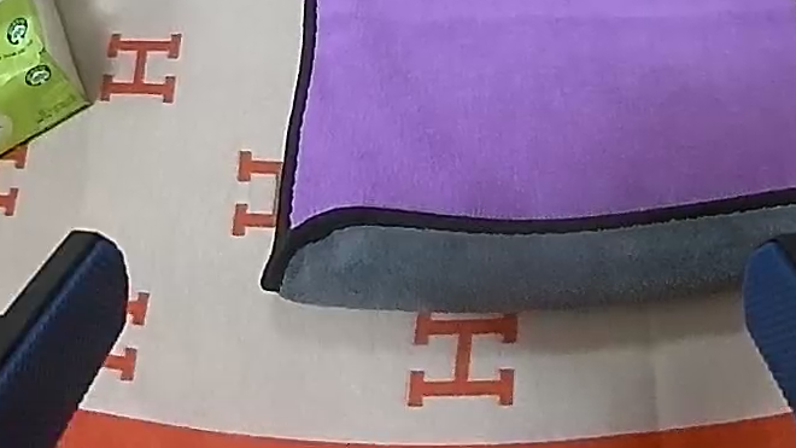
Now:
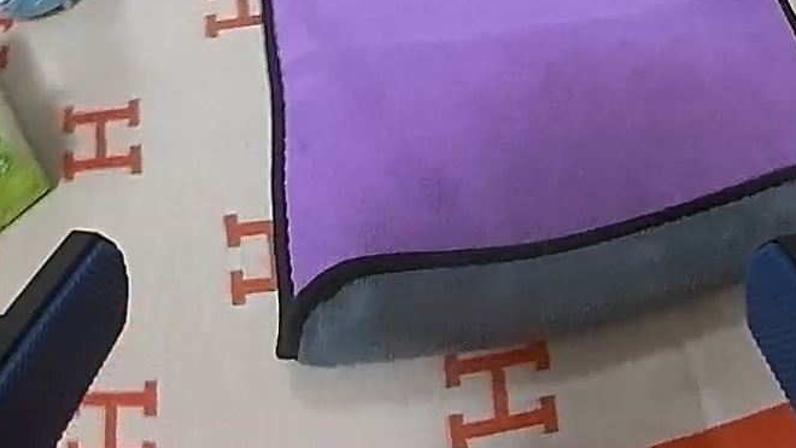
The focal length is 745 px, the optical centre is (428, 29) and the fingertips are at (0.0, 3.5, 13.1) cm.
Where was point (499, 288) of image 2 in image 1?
[482, 258]
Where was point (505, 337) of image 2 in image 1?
[480, 306]
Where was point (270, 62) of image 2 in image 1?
[307, 17]
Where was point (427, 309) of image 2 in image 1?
[410, 266]
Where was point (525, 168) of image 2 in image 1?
[529, 149]
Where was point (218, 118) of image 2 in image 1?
[251, 62]
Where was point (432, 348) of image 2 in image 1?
[408, 304]
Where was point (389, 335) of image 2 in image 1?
[369, 284]
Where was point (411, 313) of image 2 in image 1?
[394, 267]
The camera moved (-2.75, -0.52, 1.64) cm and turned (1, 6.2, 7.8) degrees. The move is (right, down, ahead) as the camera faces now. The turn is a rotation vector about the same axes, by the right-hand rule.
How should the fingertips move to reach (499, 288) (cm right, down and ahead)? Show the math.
In image 1: (482, 258)
Lens distortion: small
Without the rotation = (482, 258) rotated by (-1, -6.2, -7.8) degrees = (433, 267)
Disparity in x = 433 - 499 = -66 px
Pixels from centre = 433 - 428 = 5 px
Depth = (focal length × move right - pixels from centre × move ahead) / disparity = (745 × (-2.75) - 5 × 1.64) / (-66) = (-2048.75 - 8.2) / (-66) = -2056.95 / (-66) = 31.2 cm
Right of the camera ≈ 3.1 cm
Down from the camera ≈ 11.3 cm
Offset = (right, down, depth) - fingertips = (3.1, 11.3, 31.2) - (0.0, 3.5, 13.1) = (3.1, 7.8, 18.1) cm
Would closing now pinch that exact spot? no
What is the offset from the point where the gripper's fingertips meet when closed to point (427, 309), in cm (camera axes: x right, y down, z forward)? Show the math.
In image 1: (410, 266)
Lens distortion: small
Without the rotation = (410, 266) rotated by (-1, -6.2, -7.8) degrees = (362, 288)
Disparity in x = 362 - 427 = -65 px
Pixels from centre = 362 - 428 = -66 px
Depth = (focal length × move right - pixels from centre × move ahead) / disparity = (745 × (-2.75) - (-66) × 1.64) / (-65) = (-2048.75 - (-108.24)) / (-65) = -1940.51 / (-65) = 29.9 cm
Right of the camera ≈ 0.0 cm
Down from the camera ≈ 11.8 cm
Offset = (right, down, depth) - fingertips = (0.0, 11.8, 29.9) - (0.0, 3.5, 13.1) = (0.0, 8.3, 16.8) cm
Would closing now pinch that exact spot? no
